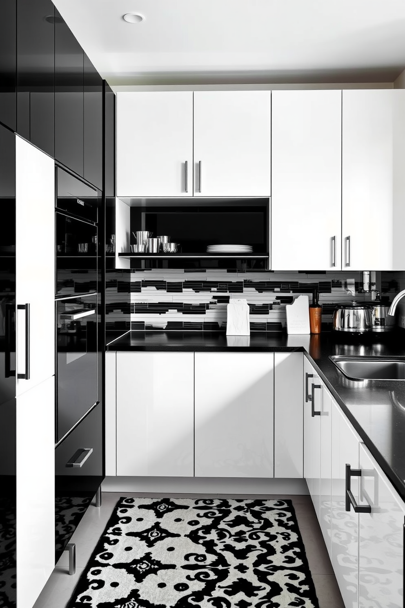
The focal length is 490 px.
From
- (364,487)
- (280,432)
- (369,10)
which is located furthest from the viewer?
(280,432)

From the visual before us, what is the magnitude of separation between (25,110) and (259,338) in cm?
198

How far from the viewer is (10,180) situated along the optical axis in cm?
150

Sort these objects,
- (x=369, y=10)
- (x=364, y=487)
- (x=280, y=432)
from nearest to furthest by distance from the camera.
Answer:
(x=364, y=487) < (x=369, y=10) < (x=280, y=432)

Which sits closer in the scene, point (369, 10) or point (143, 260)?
point (369, 10)

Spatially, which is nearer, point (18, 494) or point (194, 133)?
point (18, 494)

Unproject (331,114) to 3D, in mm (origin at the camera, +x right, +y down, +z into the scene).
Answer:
(779, -1145, 2938)

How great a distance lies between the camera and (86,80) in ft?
7.90

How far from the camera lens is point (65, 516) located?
2088 mm

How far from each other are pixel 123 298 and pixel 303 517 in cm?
172

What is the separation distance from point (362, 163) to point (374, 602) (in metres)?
2.40

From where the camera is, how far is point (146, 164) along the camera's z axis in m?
2.96

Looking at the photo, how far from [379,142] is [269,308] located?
126 centimetres

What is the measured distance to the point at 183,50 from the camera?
280 centimetres

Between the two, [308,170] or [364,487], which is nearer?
[364,487]

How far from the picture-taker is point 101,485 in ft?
9.82

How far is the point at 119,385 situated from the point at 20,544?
128cm

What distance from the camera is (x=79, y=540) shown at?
240 cm

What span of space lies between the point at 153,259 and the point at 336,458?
5.94 ft

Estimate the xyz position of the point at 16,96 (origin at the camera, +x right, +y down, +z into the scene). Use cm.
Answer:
(-59, -66, 155)

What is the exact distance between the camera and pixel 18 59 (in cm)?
158

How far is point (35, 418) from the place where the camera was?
1.74 m

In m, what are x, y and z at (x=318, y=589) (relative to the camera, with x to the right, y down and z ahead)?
(0.48, 1.18, 2.01)
